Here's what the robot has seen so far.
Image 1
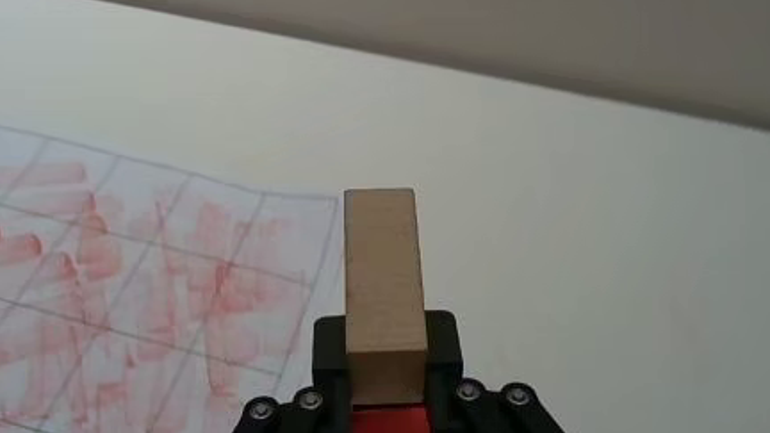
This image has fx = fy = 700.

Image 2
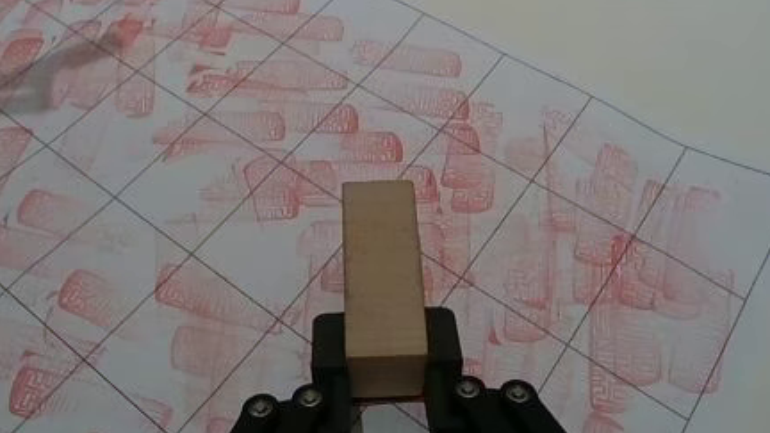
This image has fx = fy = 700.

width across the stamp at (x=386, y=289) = 19 mm
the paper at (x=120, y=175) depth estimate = 221 mm
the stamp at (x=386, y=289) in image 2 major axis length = 54 mm
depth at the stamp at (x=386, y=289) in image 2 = 167 mm
